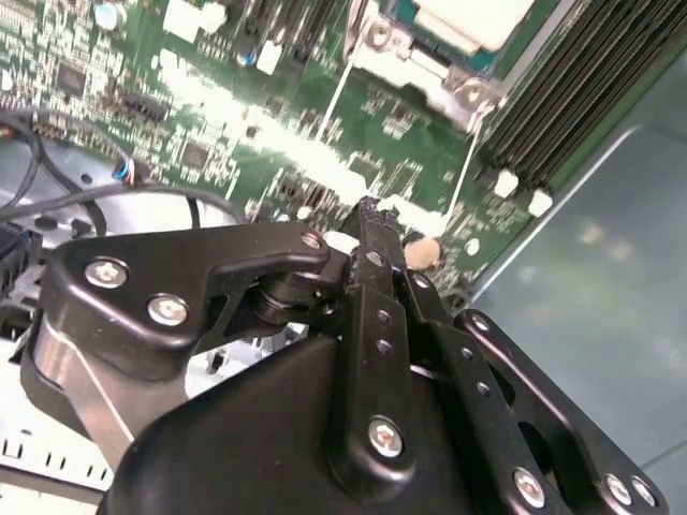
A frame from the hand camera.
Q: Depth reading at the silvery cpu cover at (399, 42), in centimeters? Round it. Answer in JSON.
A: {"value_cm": 17}
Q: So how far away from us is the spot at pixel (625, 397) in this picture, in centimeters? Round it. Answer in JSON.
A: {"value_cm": 28}
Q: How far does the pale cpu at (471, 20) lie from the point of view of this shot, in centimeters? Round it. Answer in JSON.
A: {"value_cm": 16}
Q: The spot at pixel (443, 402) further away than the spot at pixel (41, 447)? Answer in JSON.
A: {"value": false}
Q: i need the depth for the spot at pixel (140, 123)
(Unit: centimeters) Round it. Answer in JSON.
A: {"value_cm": 19}
